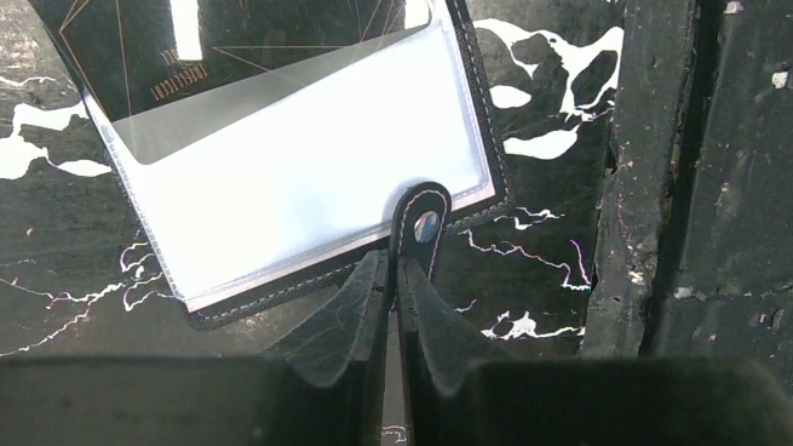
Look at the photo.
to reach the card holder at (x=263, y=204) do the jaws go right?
No

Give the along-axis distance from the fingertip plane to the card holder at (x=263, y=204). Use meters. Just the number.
0.010

